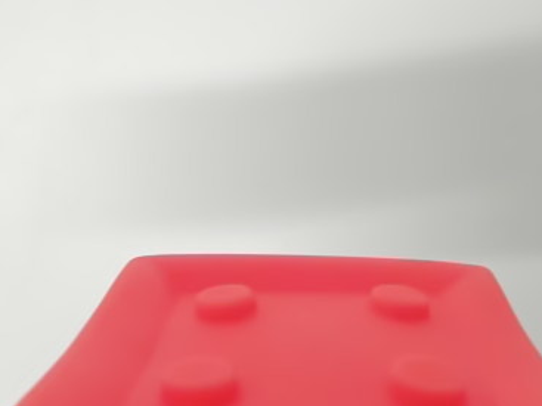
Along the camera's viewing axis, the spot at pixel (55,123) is 23.9 centimeters out.
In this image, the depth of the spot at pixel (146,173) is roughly 24.0 centimeters.
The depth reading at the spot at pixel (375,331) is 8.6 centimeters.
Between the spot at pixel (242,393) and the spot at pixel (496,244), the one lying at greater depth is the spot at pixel (496,244).
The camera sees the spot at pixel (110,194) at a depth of 24.2 centimeters.
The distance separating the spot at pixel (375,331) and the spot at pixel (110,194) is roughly 17.0 centimeters.
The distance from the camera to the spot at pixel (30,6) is 23.2 centimeters.
